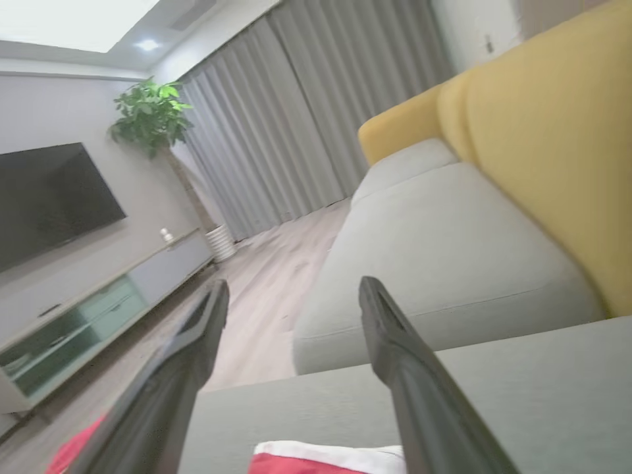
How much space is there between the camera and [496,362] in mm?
386

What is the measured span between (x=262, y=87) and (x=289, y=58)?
1.365ft

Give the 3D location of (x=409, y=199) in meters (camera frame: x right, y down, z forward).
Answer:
(0.342, -0.137, 1.238)

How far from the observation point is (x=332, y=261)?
100.9 centimetres

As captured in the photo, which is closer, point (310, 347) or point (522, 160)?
point (310, 347)

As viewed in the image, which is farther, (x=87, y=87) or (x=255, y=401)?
(x=87, y=87)

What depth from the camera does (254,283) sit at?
2.40m

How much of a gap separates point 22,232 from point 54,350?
876mm

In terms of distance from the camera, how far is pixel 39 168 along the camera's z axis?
2309 mm

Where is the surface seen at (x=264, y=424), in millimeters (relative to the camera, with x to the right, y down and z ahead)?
(-71, 260, 425)

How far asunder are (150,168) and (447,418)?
3.95m

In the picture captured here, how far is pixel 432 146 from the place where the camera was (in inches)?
86.88

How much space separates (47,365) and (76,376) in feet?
1.57

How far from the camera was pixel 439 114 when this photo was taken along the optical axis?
2450mm

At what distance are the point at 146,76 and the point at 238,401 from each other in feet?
14.47

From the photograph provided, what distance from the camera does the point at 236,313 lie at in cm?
196.8

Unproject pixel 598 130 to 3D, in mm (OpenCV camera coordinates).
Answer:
(368, -139, 448)

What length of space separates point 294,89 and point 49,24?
7.338 ft

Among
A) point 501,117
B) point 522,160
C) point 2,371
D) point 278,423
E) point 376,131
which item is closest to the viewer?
point 278,423

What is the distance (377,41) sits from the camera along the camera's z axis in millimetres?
3411

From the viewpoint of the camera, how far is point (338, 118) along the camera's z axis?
3.73m

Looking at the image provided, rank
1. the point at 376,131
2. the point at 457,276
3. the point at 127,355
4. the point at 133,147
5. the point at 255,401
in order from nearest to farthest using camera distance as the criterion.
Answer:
1. the point at 255,401
2. the point at 457,276
3. the point at 127,355
4. the point at 376,131
5. the point at 133,147

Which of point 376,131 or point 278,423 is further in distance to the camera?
point 376,131
